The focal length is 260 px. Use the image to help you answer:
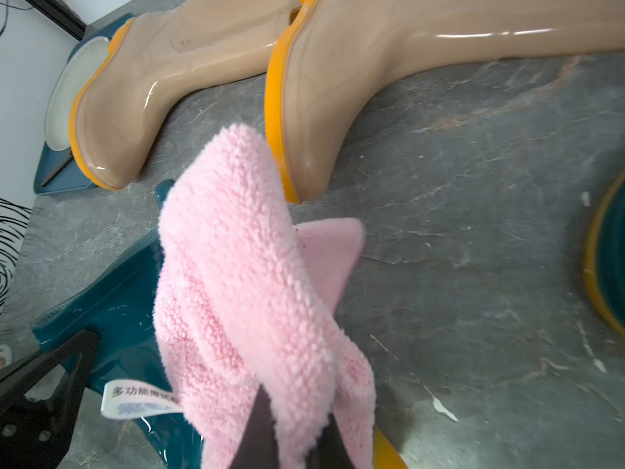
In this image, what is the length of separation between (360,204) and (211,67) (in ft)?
0.73

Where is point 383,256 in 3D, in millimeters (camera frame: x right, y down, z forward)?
(54, 16, 211)

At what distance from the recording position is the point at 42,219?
17.36 inches

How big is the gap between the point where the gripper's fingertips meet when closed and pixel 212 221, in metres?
0.06

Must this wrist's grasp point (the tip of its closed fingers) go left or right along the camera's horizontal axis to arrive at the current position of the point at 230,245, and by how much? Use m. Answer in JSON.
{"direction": "left", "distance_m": 0.019}

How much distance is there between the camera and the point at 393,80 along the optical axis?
0.21 meters

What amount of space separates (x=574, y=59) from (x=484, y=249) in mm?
134

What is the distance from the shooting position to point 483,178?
7.76 inches

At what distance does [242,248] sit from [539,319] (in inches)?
7.53

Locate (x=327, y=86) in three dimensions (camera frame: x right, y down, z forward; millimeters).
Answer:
(10, -92, 177)

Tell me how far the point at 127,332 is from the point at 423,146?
10.81 inches

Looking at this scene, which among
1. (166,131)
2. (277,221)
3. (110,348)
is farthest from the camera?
(166,131)

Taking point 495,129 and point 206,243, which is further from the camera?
point 495,129

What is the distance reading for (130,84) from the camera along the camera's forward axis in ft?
1.00

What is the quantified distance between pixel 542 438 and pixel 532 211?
0.12 metres

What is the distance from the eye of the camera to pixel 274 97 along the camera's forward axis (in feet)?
0.55

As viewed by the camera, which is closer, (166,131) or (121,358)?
(121,358)

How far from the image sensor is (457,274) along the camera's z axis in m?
0.19

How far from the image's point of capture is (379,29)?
0.630 feet

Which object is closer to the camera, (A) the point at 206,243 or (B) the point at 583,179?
(A) the point at 206,243

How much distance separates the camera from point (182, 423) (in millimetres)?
198

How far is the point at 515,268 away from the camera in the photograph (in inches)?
7.09

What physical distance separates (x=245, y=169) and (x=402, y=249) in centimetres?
16.4

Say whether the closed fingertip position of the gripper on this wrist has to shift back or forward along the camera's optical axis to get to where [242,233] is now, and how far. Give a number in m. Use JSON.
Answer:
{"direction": "back", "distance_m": 0.027}

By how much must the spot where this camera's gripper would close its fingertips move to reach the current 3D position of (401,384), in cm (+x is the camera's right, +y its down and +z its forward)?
(6.4, 4.7, 9.4)

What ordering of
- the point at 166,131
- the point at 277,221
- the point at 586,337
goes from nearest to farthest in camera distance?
the point at 277,221 < the point at 586,337 < the point at 166,131

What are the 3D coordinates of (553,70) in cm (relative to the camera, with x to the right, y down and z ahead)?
(16.5, -10.6, 19.5)
